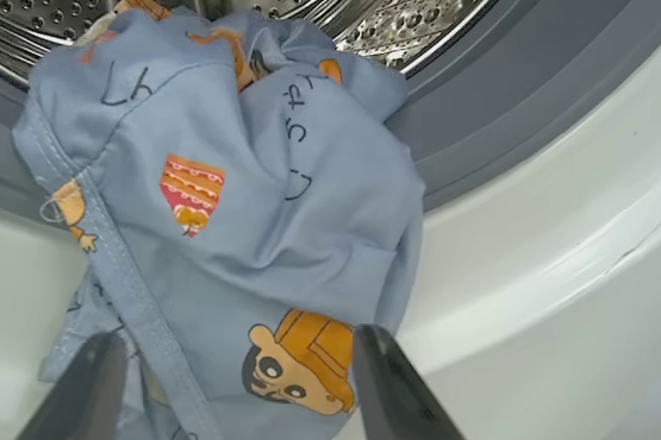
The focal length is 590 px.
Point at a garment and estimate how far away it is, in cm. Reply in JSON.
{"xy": [234, 193], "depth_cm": 16.5}
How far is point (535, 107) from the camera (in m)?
0.215
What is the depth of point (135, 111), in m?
0.163
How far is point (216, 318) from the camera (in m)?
0.184
